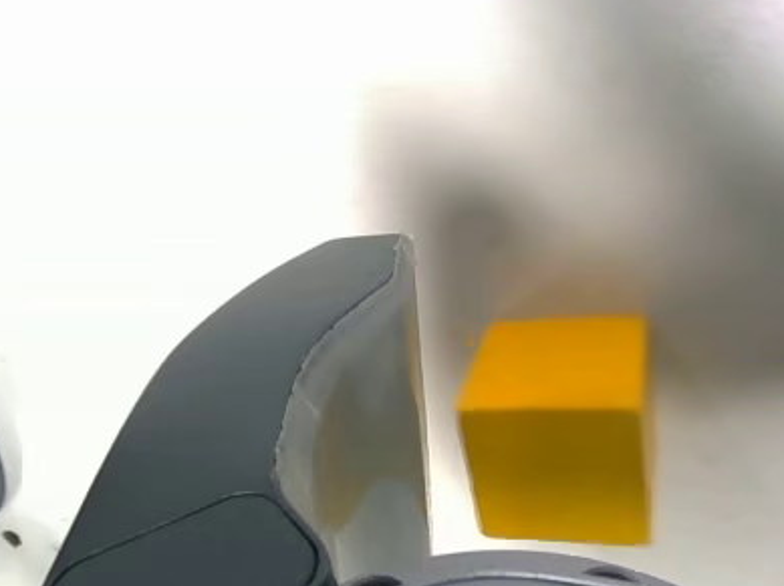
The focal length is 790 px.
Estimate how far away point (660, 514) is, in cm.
22.5
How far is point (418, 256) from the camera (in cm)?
20.6
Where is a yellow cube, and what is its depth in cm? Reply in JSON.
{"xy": [563, 427], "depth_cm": 17.0}
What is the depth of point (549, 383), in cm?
17.7
